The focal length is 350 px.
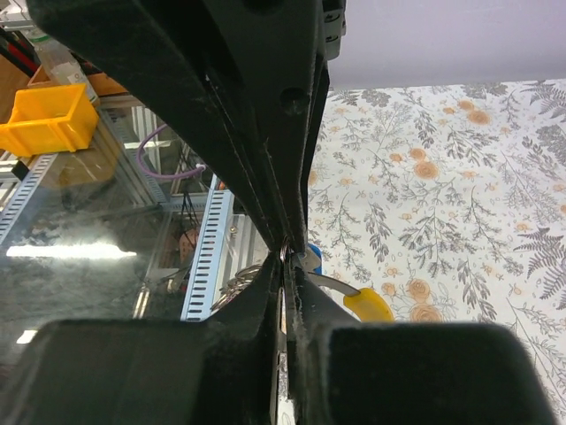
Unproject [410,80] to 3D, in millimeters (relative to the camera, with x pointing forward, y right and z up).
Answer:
(786, 285, 311)

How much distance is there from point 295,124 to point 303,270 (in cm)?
4.9

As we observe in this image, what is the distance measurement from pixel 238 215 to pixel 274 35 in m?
0.490

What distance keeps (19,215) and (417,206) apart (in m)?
0.675

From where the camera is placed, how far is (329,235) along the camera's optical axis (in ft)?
1.700

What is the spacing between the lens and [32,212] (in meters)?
0.602

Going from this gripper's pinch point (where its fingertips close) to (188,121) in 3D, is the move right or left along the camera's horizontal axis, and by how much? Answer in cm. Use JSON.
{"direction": "left", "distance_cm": 2.6}

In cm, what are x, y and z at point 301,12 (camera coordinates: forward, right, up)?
(6.9, 0.3, 4.1)

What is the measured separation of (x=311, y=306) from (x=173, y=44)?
0.068 metres

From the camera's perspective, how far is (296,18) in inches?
2.75

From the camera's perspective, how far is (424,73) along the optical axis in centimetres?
77.2

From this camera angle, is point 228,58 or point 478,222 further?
point 478,222

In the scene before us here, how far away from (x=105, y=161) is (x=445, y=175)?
62.2cm

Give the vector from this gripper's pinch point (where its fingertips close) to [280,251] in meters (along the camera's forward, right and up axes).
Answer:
(-0.006, -0.002, 0.004)

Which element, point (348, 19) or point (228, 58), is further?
point (348, 19)

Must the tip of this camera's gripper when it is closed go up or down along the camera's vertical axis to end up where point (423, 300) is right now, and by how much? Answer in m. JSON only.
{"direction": "down", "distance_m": 0.090}

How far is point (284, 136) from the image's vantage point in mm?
104

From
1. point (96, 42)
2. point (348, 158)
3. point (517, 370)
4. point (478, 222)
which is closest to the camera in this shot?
point (517, 370)

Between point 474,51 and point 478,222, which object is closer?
point 478,222

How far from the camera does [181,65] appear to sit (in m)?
0.078

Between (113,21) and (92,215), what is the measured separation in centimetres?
60.0

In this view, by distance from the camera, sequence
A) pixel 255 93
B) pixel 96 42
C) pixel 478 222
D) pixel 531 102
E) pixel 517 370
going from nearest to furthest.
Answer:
pixel 517 370 < pixel 96 42 < pixel 255 93 < pixel 478 222 < pixel 531 102

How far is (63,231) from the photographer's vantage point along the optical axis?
1.869 ft

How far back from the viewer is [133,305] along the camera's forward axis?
47.8 centimetres

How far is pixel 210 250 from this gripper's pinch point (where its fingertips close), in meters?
0.390

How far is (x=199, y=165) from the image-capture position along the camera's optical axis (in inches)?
24.67

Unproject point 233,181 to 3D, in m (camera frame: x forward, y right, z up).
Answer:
(0.117, -0.018, 0.012)
